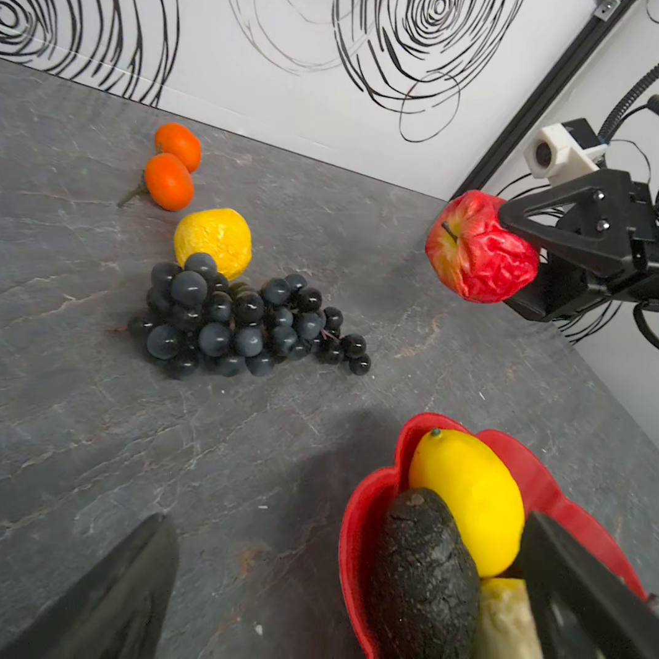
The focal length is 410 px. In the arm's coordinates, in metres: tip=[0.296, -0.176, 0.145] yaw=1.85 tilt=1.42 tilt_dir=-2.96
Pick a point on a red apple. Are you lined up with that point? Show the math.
Red apple: at (475, 248)
Where the gripper would land if it went straight down: below the image
Gap right in the image ≈ 0.095 m
Gap up in the image ≈ 0.188 m
Image right, in the arm's axes = (cos(yaw), sin(yaw)) = (cos(1.85), sin(1.85)) = (-0.276, 0.961)
Image up, in the arm's axes = (-sin(yaw), cos(yaw)) = (-0.961, -0.276)
Move = gap right · image right + gap up · image up = 0.095 · (-0.276, 0.961) + 0.188 · (-0.961, -0.276) = (-0.207, 0.039) m
New position = tip + move = (0.296, -0.176) + (-0.207, 0.039) = (0.089, -0.137) m
Distance to move = √((-0.207)² + 0.039²) = 0.211 m
Lined up (within 0.02 m)? 0.211 ≥ 0.02, so no
